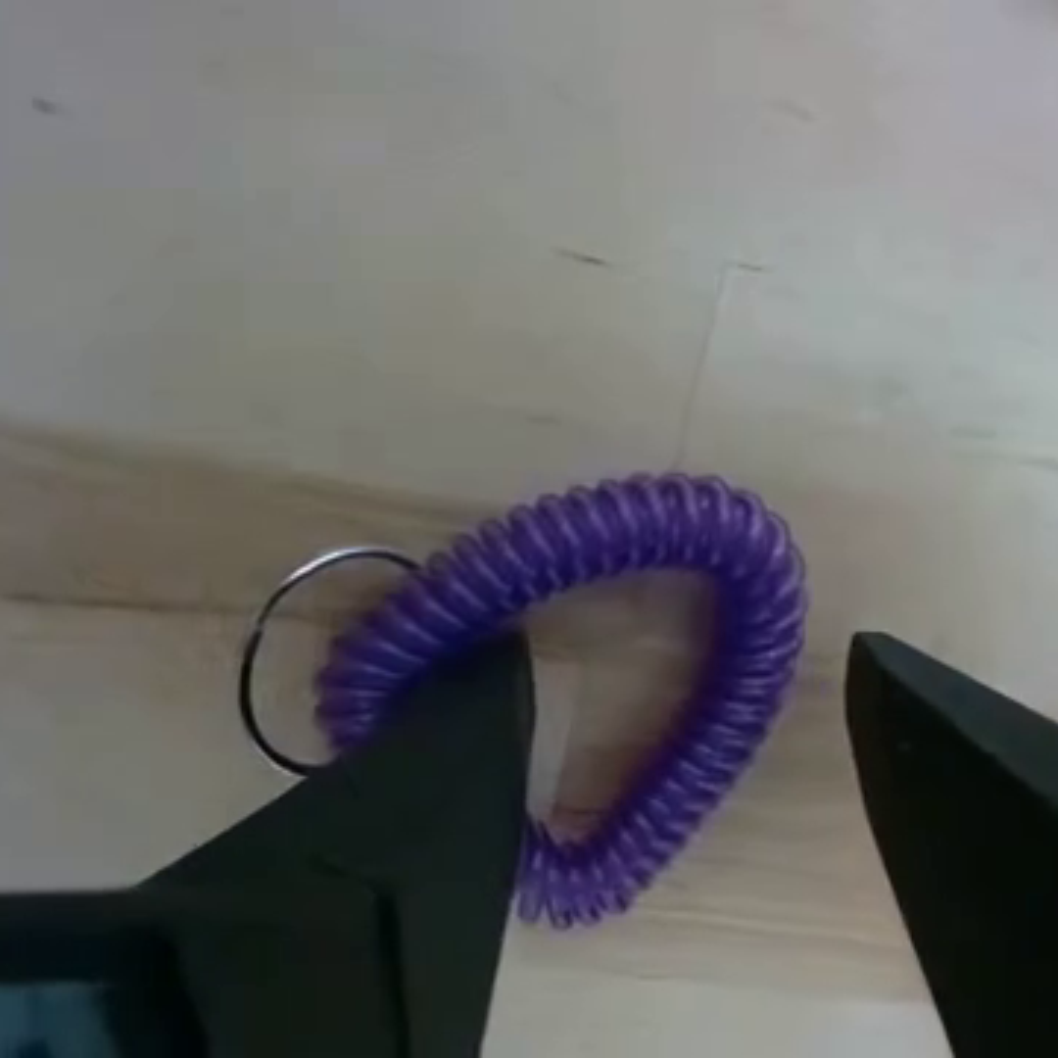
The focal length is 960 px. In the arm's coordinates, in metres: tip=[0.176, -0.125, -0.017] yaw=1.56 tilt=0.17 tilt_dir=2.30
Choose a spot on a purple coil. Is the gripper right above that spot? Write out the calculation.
Purple coil: pixel (621, 662)
Spot straight below the gripper: (708, 685)
Offset right in the picture ≈ -0.010 m
Offset up in the picture ≈ 0.006 m
Picture right, in the arm's axes = (cos(yaw), sin(yaw)) = (cos(1.56), sin(1.56)) = (0.011, 1.000)
Picture up, in the arm's axes = (-sin(yaw), cos(yaw)) = (-1.000, 0.011)
Move = offset right × picture right + offset up × picture up = -0.010 × (0.011, 1.000) + 0.006 × (-1.000, 0.011) = (-0.006, -0.010) m
Target = tip + move = (0.176, -0.125) + (-0.006, -0.010) = (0.170, -0.135) m
Distance to move = √((-0.006)² + (-0.010)²) = 0.012 m
Lined up (within 0.02 m)? 0.012 < 0.02, so yes
